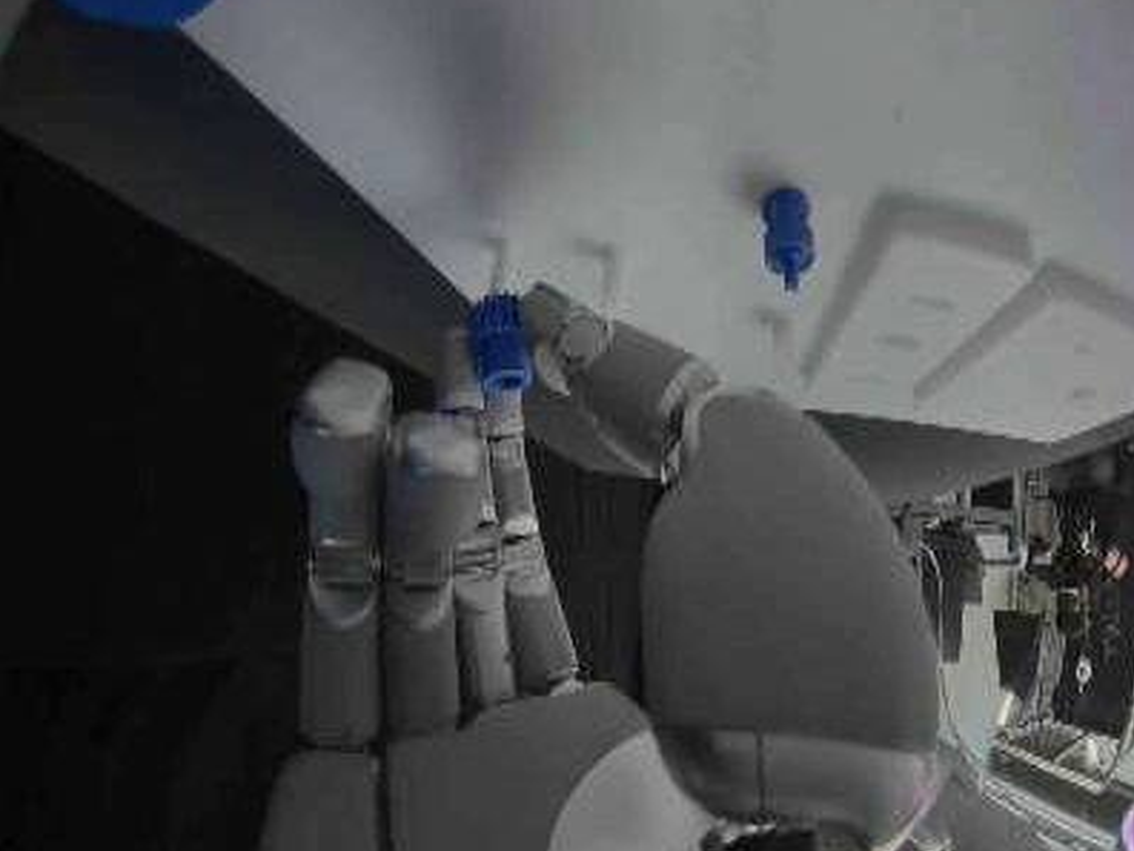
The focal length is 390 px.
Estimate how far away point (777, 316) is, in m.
0.143
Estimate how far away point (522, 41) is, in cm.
6.2
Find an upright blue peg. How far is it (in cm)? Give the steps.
Pixel: (786, 227)
Opposite edges: (784, 187), (793, 289)
Apparent size = √((793 - 784)² + (289 - 187)²) = 102 px
Actual size ≈ 2.3 cm
Distance = focal length × actual size / apparent size = 390 × 2.3 / 102 = 8.8 cm
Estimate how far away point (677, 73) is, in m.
0.064
